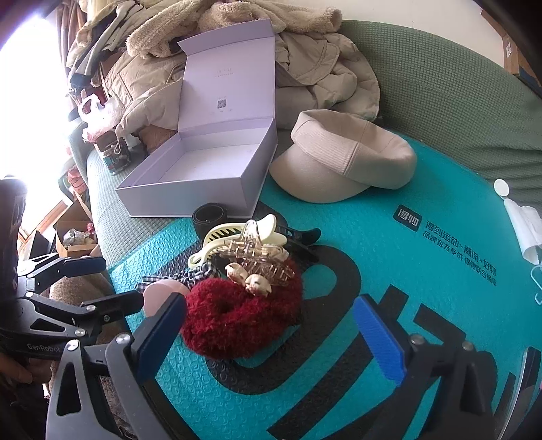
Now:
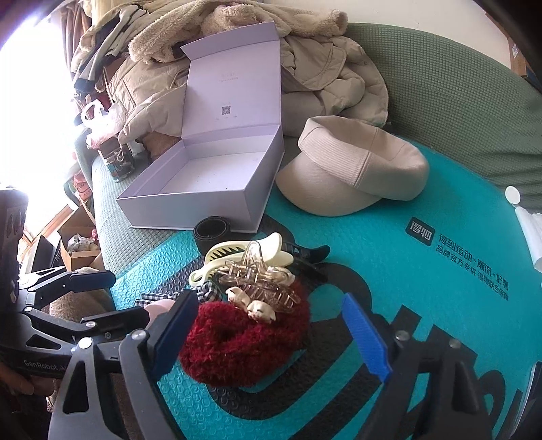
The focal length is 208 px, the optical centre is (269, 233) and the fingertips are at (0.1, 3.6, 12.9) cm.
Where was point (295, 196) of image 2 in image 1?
[288, 185]
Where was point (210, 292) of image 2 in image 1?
[209, 271]
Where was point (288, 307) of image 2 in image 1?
[283, 280]
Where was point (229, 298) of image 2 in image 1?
[228, 273]
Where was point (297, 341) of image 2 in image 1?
[291, 313]
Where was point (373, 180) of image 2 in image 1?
[361, 170]
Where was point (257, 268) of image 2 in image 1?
[254, 244]
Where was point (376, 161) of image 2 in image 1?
[365, 151]
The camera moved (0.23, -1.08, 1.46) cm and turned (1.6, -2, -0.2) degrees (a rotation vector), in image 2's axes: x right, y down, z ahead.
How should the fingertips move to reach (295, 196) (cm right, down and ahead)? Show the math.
In image 1: (288, 185)
Lens distortion: small
Without the rotation = (288, 185) rotated by (-1.6, 2, 0.2) degrees = (295, 191)
Disparity in y = 191 - 196 = -5 px, too small to triangulate
Depth by eye ≈ 25.7 cm
Right of the camera ≈ 3.3 cm
Down from the camera ≈ -4.7 cm
From the fingertips = (right, down, depth) - fingertips = (3.3, -4.7, 25.7) - (0.1, 3.6, 12.9) = (3.2, -8.3, 12.8) cm
Between the fingers? no
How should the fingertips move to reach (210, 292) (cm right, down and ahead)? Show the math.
In image 1: (209, 271)
Lens distortion: too large to triangulate
Depth by eye ≈ 16.3 cm
Right of the camera ≈ -4.9 cm
Down from the camera ≈ 4.9 cm
From the fingertips = (right, down, depth) - fingertips = (-4.9, 4.9, 16.3) - (0.1, 3.6, 12.9) = (-5.0, 1.3, 3.4) cm
Between the fingers? no
